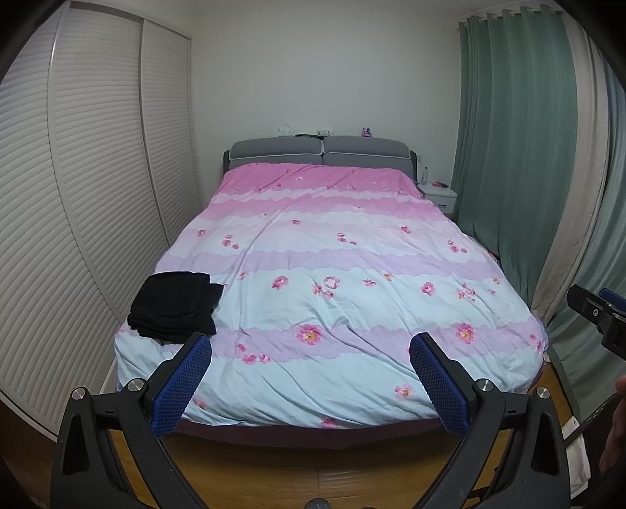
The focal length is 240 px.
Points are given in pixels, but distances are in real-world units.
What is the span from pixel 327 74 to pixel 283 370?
2.544m

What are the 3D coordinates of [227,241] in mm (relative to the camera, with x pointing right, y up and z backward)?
(-407, 127, -1132)

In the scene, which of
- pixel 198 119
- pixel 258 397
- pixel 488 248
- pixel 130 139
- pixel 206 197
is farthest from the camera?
pixel 206 197

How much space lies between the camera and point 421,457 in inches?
28.38

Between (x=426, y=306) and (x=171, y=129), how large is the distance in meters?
2.412

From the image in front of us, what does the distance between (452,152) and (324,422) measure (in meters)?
2.864

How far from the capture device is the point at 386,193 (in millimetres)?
1556

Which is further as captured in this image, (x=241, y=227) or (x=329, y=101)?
(x=329, y=101)

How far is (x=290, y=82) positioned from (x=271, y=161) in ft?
3.013

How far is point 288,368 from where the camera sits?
625mm

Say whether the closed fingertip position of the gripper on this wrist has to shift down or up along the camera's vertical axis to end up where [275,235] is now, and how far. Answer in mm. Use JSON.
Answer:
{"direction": "up", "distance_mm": 190}

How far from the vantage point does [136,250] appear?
1437 mm

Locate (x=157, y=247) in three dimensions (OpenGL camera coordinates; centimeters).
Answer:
(-130.4, 17.0, -175.1)

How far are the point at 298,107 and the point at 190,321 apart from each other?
2.281 m

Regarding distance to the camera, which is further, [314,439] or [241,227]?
[241,227]

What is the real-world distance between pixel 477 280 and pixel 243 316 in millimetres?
964

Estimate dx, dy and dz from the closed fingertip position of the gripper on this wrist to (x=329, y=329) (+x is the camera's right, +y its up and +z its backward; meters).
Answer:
(0.061, -0.159, -0.597)

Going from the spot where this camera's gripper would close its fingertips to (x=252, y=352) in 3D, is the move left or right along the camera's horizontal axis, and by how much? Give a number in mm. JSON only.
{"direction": "left", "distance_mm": 169}

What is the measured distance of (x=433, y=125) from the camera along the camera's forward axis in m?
2.013

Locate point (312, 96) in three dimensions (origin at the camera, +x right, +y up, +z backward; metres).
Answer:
(0.024, 1.735, -1.971)

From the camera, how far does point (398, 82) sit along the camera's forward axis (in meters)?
1.796

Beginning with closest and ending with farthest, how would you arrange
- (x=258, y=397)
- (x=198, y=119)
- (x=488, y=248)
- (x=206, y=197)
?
(x=258, y=397)
(x=488, y=248)
(x=198, y=119)
(x=206, y=197)

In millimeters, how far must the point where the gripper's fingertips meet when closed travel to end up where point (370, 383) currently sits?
551

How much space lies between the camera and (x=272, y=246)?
3.548 feet

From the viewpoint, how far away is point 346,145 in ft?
6.799

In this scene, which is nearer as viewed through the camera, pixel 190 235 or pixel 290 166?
pixel 190 235

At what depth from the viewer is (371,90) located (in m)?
1.891
